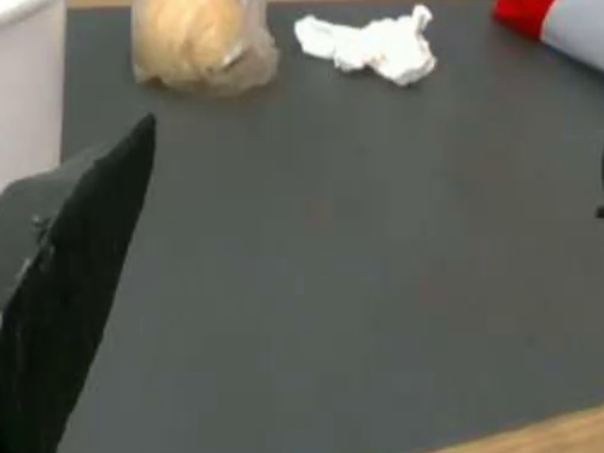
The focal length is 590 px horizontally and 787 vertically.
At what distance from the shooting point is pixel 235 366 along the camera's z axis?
0.753 ft

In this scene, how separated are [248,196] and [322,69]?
14.6 cm

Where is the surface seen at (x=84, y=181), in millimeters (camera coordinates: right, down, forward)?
(-37, -6, 102)

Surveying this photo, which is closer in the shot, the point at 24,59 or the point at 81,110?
the point at 24,59

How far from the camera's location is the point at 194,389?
22.1cm

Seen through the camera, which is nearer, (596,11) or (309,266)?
(309,266)

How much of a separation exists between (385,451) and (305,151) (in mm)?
165

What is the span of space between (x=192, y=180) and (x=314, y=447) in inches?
5.80

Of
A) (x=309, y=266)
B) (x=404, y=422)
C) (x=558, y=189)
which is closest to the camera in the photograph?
(x=404, y=422)

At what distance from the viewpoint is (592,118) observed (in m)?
0.392

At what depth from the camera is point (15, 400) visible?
0.082m

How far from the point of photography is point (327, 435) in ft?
0.690

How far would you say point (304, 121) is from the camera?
0.368 m

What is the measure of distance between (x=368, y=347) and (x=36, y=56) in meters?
0.156

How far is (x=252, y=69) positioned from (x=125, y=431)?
0.744ft

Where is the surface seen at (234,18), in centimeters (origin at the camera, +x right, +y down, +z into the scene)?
(-4.6, -10.6, 39.1)

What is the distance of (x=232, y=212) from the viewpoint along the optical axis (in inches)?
11.70

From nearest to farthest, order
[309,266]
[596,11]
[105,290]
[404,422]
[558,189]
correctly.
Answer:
[105,290] < [404,422] < [309,266] < [558,189] < [596,11]

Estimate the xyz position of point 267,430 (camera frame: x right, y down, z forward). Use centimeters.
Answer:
(-1.2, 5.3, 21.1)

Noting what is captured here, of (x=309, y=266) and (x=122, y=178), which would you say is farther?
(x=309, y=266)

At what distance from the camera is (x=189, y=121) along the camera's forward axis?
0.359 meters

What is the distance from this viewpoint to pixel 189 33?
37.9 cm

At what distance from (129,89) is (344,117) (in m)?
0.141
